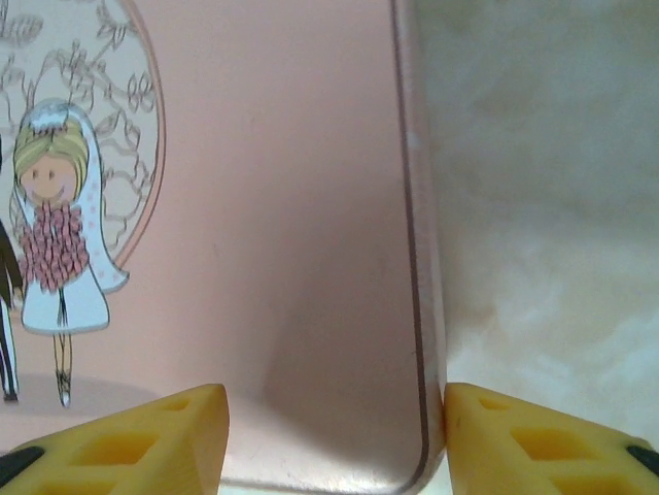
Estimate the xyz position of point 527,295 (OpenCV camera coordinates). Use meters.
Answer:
(0.080, 0.017, 0.162)

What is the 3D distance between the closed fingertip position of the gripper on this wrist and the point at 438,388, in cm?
2.5

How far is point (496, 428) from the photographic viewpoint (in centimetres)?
6.9

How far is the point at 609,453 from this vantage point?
0.062m

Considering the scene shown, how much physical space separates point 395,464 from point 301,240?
59 millimetres

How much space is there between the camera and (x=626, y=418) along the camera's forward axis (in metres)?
0.152

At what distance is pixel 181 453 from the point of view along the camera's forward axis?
67mm

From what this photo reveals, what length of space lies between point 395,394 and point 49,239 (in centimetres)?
11.5

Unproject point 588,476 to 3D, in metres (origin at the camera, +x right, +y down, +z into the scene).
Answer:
(0.038, 0.033, 0.059)

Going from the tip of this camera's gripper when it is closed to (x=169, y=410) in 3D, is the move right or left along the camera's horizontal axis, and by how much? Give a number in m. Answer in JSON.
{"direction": "left", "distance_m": 0.032}

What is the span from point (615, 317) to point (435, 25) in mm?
139

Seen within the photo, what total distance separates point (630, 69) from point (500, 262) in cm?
8.6

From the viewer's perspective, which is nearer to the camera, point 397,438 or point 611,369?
point 397,438

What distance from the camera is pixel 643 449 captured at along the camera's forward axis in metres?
0.063

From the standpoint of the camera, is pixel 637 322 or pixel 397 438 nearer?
pixel 397 438

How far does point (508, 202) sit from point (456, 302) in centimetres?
4.6

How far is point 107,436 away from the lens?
0.229 feet

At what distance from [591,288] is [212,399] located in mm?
145

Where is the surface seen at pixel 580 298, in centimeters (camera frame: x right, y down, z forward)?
(9.8, 1.8, 15.6)

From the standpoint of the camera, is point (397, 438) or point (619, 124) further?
point (619, 124)

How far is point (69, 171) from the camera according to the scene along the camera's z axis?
12.4cm

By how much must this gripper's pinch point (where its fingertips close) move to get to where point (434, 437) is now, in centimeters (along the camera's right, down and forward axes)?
(2.4, 0.9, 0.3)

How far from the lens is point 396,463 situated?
0.096 metres

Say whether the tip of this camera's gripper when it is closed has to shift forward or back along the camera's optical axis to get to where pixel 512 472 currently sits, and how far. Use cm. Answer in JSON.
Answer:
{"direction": "back", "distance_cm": 3.4}

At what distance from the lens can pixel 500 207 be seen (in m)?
0.165
